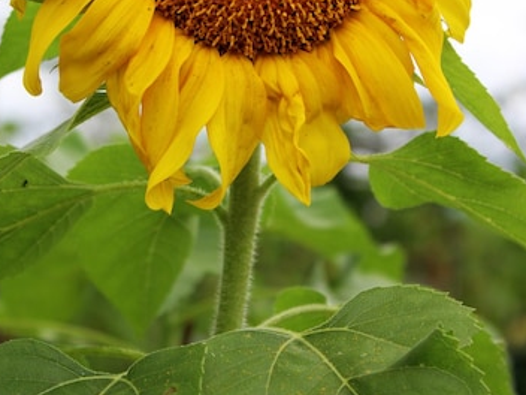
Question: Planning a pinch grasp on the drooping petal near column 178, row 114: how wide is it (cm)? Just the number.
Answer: 2.6

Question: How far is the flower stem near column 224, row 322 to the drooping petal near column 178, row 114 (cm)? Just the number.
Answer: 9.4

